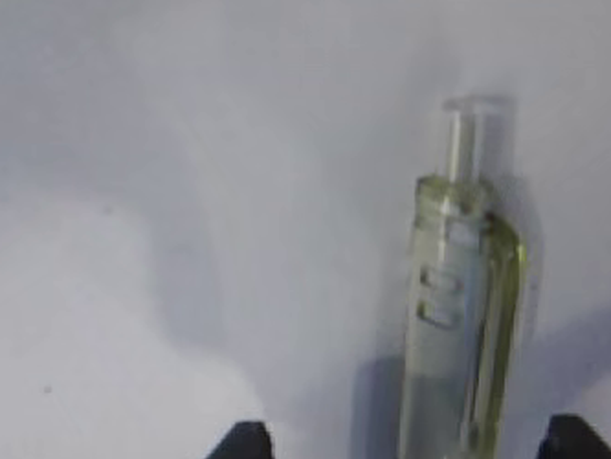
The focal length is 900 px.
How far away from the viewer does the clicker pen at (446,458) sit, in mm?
About 128 mm.
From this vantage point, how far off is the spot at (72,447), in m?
Somewhere near 0.146 m.
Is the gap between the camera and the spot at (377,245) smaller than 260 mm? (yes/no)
Yes.
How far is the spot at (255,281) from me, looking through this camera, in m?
I'd estimate 0.135 m.
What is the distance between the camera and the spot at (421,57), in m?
About 0.123 m.
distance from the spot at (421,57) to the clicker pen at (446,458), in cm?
It comes to 5.7 cm.
